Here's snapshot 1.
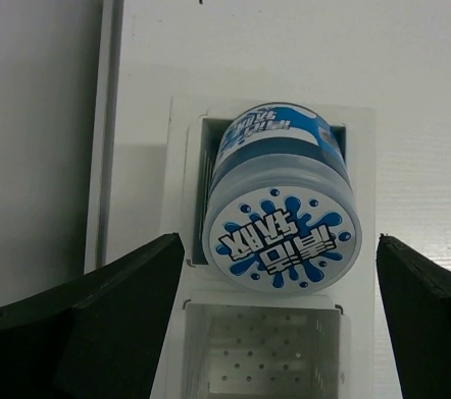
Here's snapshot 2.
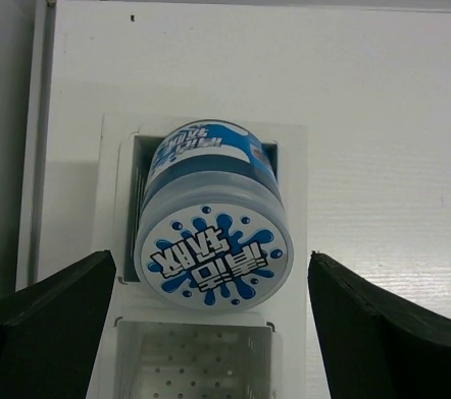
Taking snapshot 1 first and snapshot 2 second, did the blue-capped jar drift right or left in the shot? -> left
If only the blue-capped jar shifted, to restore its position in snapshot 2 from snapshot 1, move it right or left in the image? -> left
